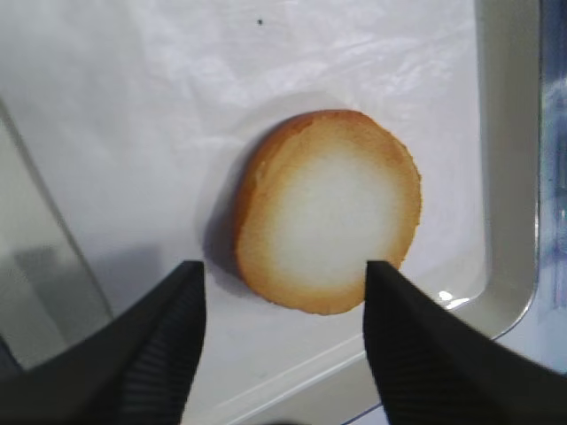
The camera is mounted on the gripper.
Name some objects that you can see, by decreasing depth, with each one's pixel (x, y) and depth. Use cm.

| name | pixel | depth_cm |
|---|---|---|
| round bread bun | [326, 194] | 18.9 |
| white parchment paper | [140, 119] | 16.5 |

